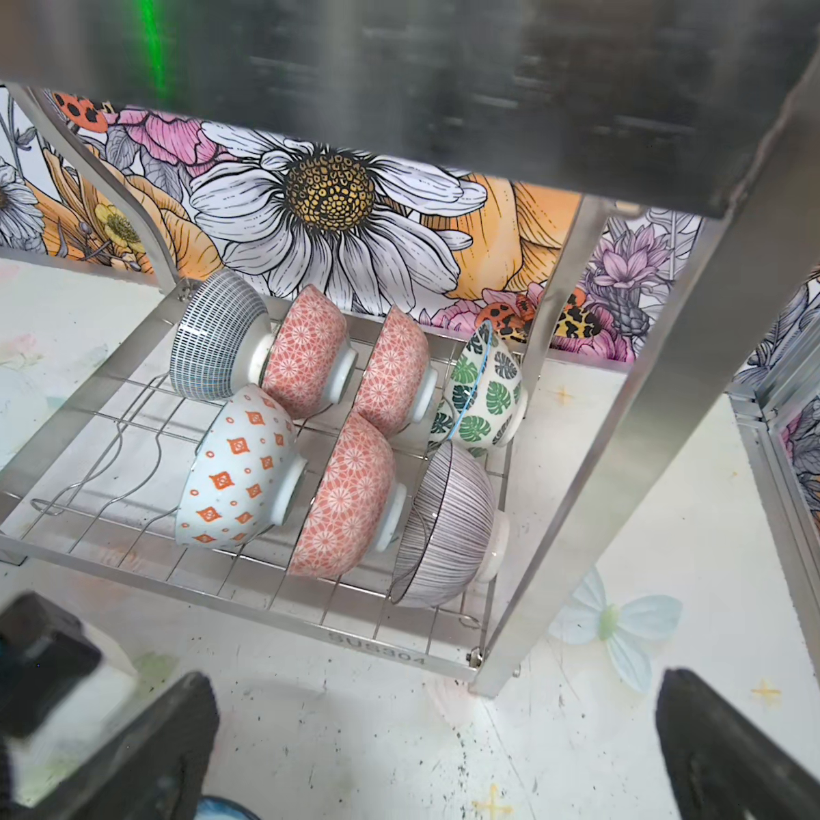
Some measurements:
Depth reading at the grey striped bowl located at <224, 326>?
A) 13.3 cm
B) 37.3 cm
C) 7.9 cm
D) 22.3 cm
B

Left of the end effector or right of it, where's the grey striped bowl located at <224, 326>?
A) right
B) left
B

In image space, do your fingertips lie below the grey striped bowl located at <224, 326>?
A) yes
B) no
A

